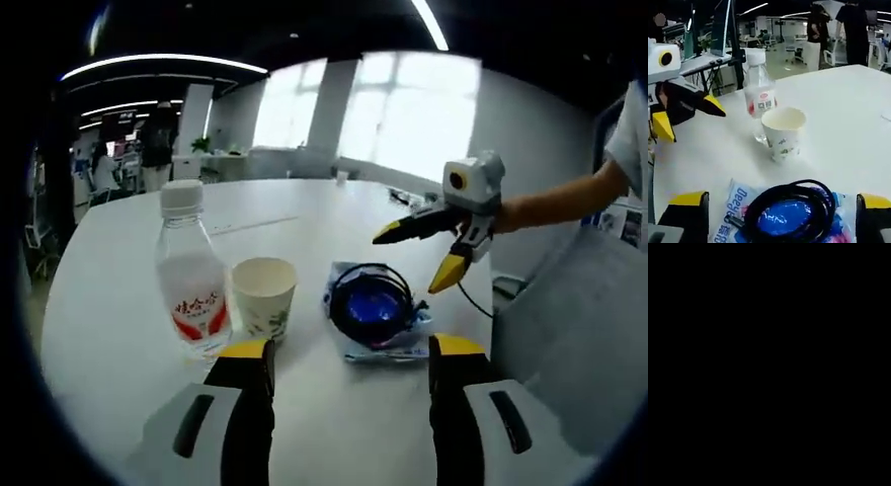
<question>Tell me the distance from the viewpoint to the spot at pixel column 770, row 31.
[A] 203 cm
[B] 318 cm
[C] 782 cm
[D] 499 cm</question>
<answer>D</answer>
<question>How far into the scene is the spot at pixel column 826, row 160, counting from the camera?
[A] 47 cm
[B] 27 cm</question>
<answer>B</answer>
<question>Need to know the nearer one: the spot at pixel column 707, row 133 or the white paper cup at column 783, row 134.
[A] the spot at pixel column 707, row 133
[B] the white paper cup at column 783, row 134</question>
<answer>B</answer>
